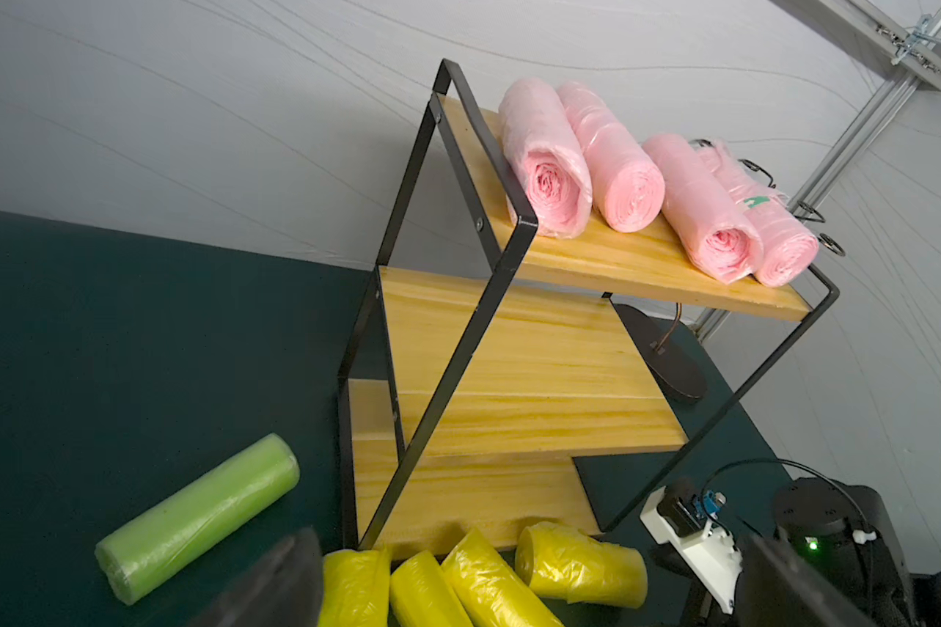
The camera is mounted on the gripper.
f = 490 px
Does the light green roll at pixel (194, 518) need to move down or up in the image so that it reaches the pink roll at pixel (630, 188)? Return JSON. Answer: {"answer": "up"}
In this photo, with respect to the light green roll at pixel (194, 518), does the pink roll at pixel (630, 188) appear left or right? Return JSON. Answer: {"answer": "right"}
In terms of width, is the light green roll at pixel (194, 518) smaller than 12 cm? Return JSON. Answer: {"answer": true}
